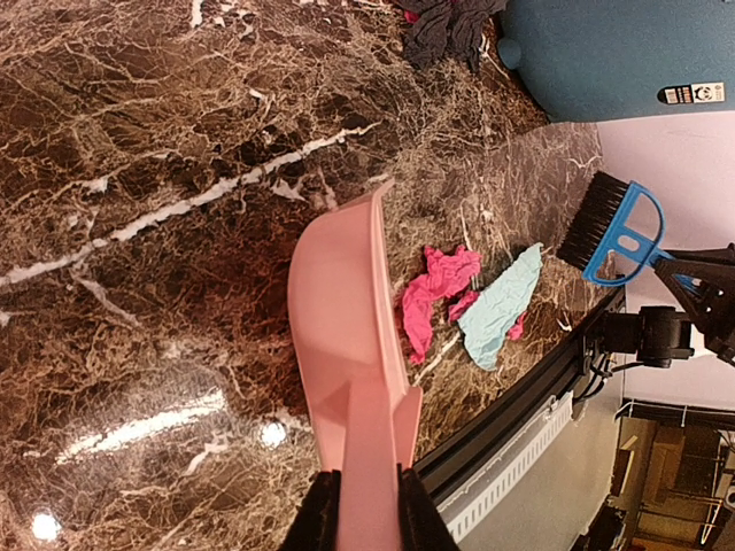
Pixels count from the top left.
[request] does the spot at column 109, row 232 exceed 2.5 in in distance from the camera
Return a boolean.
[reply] True
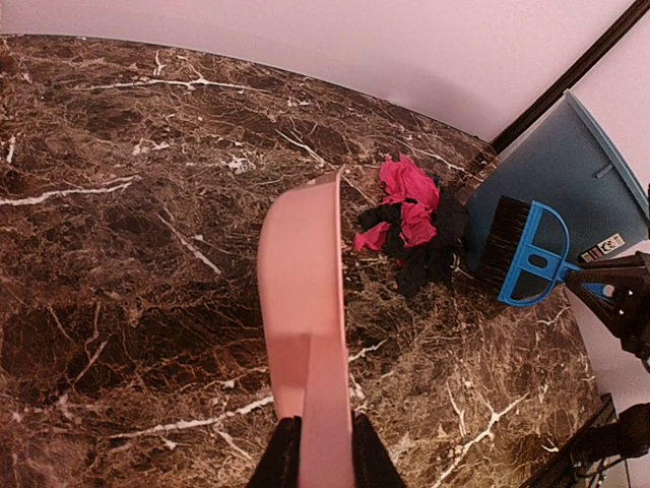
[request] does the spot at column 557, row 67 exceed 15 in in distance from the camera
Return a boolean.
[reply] True
